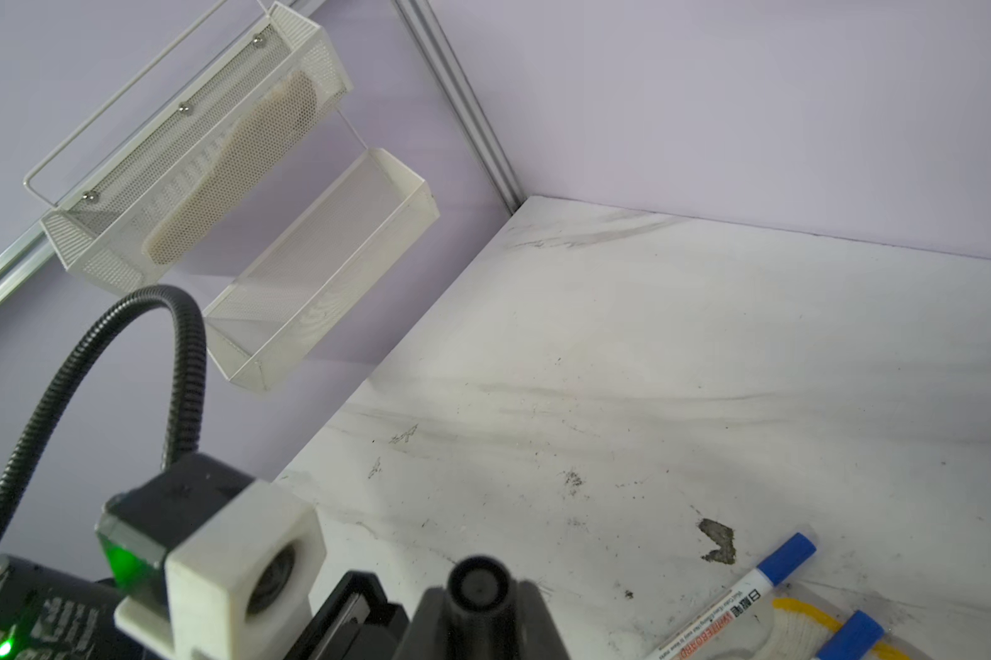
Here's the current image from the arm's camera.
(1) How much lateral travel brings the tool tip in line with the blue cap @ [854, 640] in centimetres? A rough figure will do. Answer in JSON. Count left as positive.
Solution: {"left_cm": -20}
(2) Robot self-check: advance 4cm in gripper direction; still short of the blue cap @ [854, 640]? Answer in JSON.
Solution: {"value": true}
